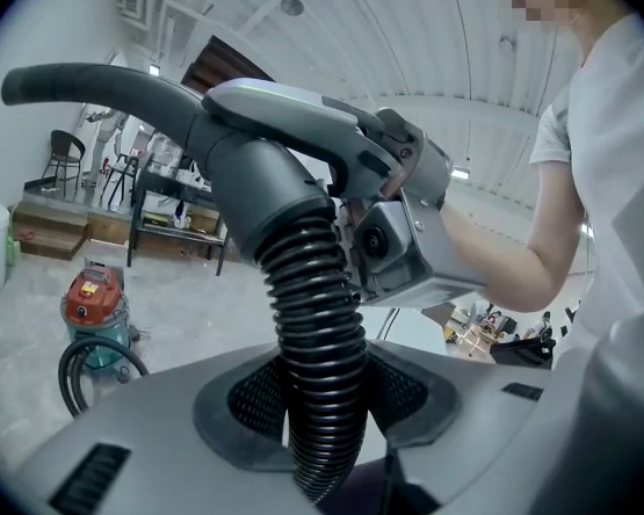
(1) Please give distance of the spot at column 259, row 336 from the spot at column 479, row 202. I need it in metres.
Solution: 3.963 metres
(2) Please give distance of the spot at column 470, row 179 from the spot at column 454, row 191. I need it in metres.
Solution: 0.423 metres
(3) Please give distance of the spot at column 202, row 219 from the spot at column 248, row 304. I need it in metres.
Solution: 1.271 metres
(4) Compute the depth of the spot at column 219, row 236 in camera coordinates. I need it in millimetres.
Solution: 2047 millimetres
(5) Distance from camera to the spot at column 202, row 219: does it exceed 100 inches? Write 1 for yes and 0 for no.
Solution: 0
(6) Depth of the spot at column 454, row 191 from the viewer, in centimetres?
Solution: 278.6 centimetres
